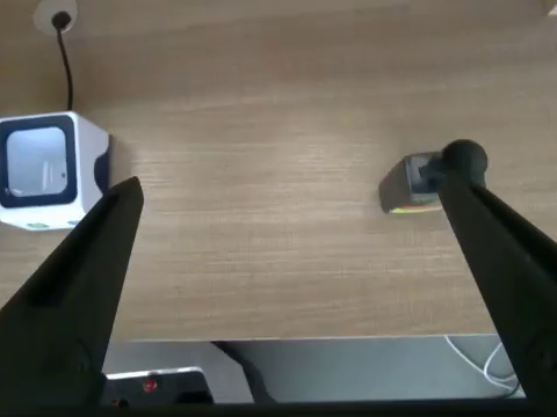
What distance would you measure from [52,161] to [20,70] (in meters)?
0.161

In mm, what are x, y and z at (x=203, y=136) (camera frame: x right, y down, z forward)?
(-82, -80, 413)

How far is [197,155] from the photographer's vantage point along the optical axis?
40.9cm

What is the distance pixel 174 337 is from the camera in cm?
37.4

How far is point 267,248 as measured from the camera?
1.284 feet

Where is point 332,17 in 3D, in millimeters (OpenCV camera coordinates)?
(62, -222, 442)

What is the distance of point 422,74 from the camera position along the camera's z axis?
0.429 m

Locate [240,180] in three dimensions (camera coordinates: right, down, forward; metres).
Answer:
(-0.041, -0.031, 0.404)

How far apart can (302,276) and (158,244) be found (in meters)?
0.152

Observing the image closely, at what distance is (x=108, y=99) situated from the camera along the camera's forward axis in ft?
1.395

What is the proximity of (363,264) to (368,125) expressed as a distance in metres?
0.150

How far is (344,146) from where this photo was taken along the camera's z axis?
16.25 inches

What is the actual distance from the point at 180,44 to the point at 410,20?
267mm

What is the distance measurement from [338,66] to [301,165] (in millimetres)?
123

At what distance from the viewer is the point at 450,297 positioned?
386 mm

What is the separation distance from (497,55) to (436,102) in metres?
0.092

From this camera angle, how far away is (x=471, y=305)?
38.5cm

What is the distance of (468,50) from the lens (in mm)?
435
